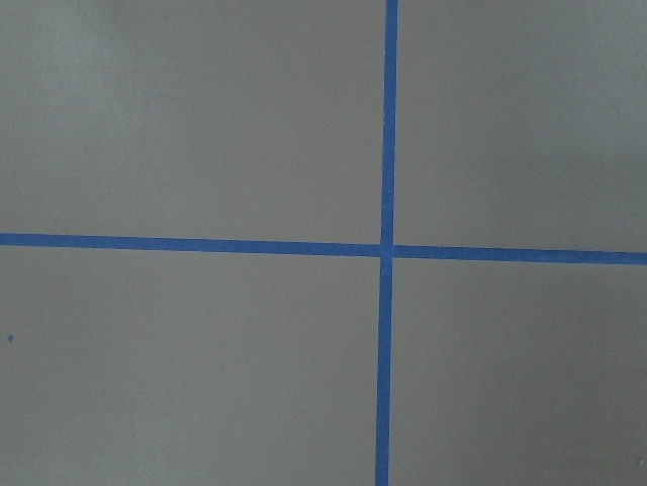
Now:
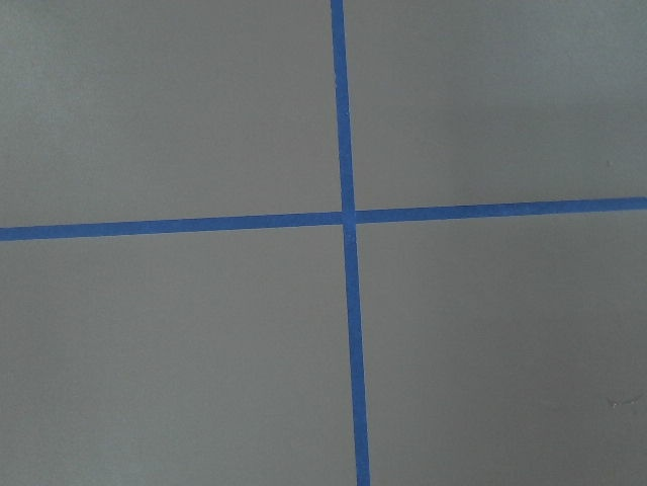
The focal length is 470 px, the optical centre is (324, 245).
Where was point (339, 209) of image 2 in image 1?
[377, 242]
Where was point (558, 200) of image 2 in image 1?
[596, 251]
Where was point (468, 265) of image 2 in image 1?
[501, 308]
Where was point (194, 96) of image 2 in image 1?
[249, 126]
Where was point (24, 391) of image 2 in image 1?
[68, 389]
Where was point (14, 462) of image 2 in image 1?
[52, 456]
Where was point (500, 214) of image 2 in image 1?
[537, 259]
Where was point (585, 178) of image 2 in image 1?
[625, 231]
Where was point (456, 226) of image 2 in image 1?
[491, 268]
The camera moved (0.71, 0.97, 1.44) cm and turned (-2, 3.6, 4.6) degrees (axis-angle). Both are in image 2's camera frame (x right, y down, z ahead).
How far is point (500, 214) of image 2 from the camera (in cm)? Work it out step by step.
In image 1: (537, 259)
Lens distortion: small
Without the rotation = (537, 259) rotated by (2, -3.6, -4.6) degrees = (502, 227)
Parallax in y = 227 − 214 = 13 px
Pixels from centre = 227 − 245 = -18 px
Depth = (focal length × move down − pixels from centre × move ahead) / parallax = (470 × 0.97 − (-18) × 1.44) / 13 = (455.9 − (-25.92)) / 13 = 481.82 / 13 = 37.1 cm
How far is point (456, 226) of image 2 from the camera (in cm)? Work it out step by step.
In image 1: (491, 268)
Lens distortion: small
Without the rotation = (491, 268) rotated by (2, -3.6, -4.6) degrees = (459, 239)
Parallax in y = 239 − 226 = 13 px
Pixels from centre = 239 − 245 = -6 px
Depth = (focal length × move down − pixels from centre × move ahead) / parallax = (470 × 0.97 − (-6) × 1.44) / 13 = (455.9 − (-8.64)) / 13 = 464.54 / 13 = 35.7 cm
